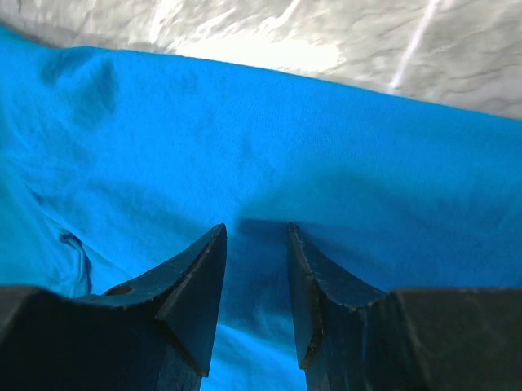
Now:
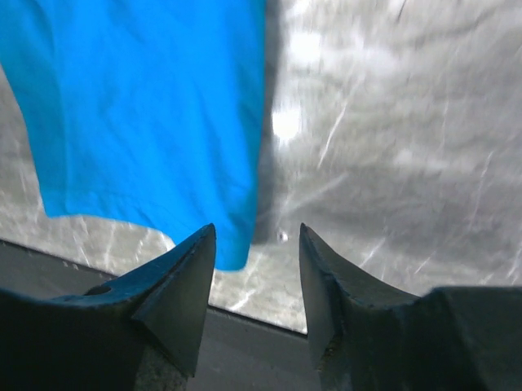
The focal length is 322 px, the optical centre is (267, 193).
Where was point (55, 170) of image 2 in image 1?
out of view
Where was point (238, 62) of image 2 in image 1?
out of view
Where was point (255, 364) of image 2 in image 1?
out of view
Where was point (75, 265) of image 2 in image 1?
out of view
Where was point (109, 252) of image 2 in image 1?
out of view
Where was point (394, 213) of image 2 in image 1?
out of view
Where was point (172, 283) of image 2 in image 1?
on the gripper
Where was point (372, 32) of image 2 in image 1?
out of view
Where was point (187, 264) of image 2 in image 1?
on the gripper
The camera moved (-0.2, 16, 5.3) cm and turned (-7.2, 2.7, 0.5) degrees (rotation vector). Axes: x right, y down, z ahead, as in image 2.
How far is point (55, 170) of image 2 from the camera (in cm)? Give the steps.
Same point in image 1: out of view, so can't triangulate
Estimated depth: about 20.6 cm
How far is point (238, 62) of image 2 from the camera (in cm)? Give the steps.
Same point in image 1: out of view, so can't triangulate
Estimated depth: about 14.3 cm
